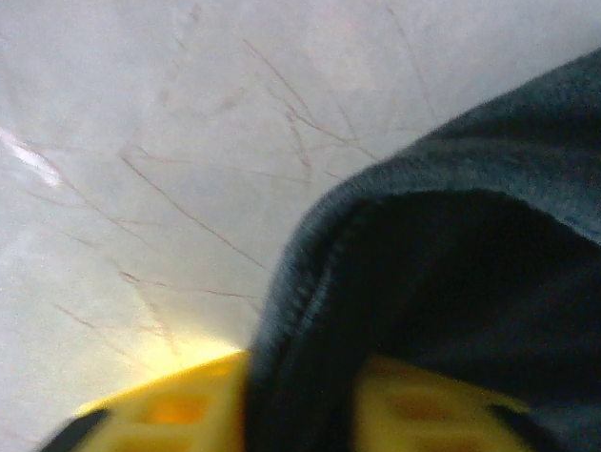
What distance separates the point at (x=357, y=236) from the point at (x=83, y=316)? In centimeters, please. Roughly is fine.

6 centimeters

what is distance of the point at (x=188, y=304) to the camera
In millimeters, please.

80 millimeters

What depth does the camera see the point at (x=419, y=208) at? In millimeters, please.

71 millimeters

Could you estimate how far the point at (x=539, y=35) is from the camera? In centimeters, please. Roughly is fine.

7 centimeters

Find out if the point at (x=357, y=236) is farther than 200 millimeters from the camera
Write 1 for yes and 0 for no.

0

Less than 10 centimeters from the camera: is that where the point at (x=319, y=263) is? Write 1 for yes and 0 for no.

1

